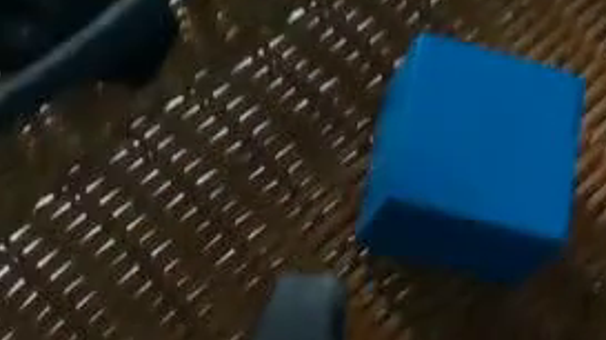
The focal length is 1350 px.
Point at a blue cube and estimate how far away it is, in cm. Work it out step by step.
Location: (467, 194)
Opposite edges: (452, 267), (501, 55)
Apparent span = sqrt((501 - 452)^2 + (267 - 55)^2) = 218 px
True span ≈ 7.1 cm
Distance = focal length * true span / apparent span = 1350 * 7.1 / 218 = 44.0 cm
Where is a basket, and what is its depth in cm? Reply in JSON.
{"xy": [9, 325], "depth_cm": 44.4}
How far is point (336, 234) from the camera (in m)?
0.467
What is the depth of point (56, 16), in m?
0.274
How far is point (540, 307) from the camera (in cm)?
45.6
